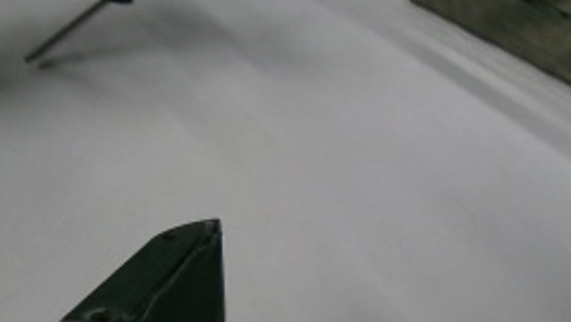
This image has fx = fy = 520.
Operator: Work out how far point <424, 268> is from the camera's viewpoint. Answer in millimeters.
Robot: About 169 mm from the camera.
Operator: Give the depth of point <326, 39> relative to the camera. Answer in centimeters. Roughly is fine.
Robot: 28 cm from the camera.
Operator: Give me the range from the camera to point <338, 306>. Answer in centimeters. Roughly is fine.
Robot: Maybe 17 cm.
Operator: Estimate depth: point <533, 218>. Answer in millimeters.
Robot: Looks like 169 mm.
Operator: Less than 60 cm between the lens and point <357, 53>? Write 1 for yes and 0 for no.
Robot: 1
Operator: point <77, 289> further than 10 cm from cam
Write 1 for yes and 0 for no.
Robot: 1
